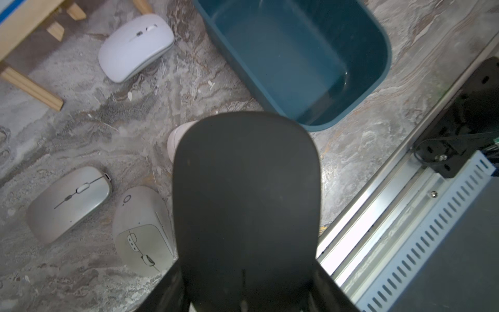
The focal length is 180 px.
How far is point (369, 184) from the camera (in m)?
0.258
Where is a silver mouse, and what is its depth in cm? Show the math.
Location: (69, 203)
Opposite edges: (53, 183), (82, 218)
Size in pixels = √((82 - 53)² + (218 - 183)²) = 45 px
True size ≈ 5.7 cm
Distance = focal length · true size / size in pixels = 180 · 5.7 / 45 = 22.8 cm
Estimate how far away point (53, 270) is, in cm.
23.3
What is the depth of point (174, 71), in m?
0.258
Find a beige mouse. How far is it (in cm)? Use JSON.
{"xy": [143, 229], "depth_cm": 20.7}
